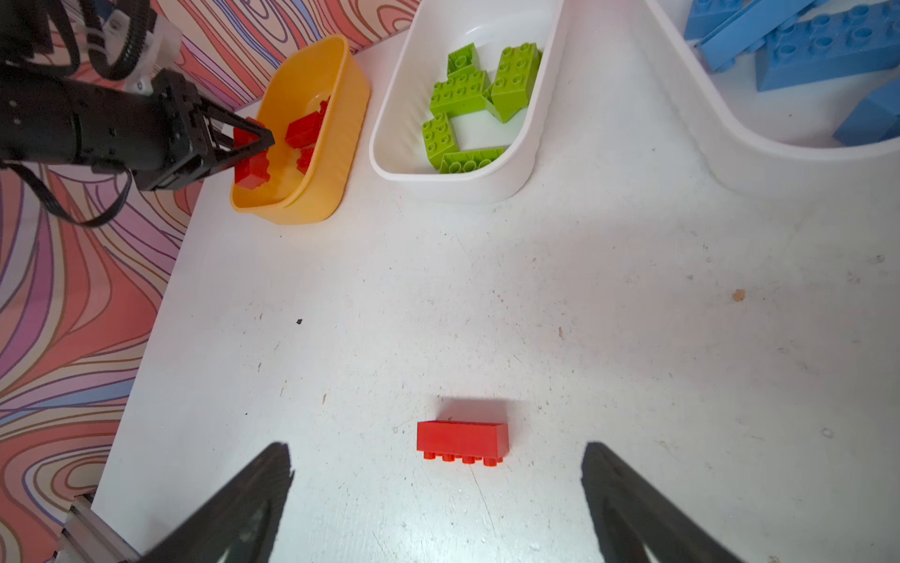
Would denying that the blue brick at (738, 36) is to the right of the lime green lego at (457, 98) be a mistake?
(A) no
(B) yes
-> (B)
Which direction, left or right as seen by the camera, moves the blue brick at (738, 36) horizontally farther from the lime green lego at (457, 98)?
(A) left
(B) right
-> (B)
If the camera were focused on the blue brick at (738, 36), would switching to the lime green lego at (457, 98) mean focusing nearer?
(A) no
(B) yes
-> (A)
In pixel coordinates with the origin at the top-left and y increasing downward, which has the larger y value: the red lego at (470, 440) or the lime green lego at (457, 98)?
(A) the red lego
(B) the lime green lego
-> (A)
